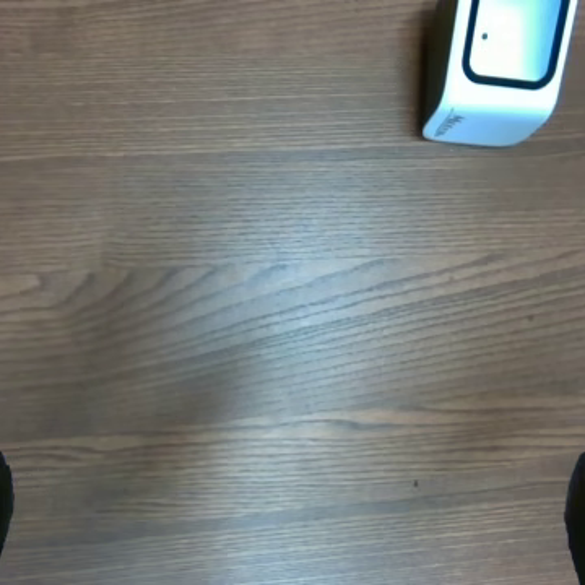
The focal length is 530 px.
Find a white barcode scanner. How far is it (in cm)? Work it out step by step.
Pixel: (498, 43)
Edge pixels: (426, 68), (560, 74)
Span in pixels = sqrt((560 - 426)**2 + (74 - 68)**2) = 134 px
Physical span ~ 9.9 cm
Depth = focal length * physical span / span in pixels = 530 * 9.9 / 134 = 39.2 cm
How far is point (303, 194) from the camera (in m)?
0.427
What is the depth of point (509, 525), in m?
0.432
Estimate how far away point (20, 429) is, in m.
0.389
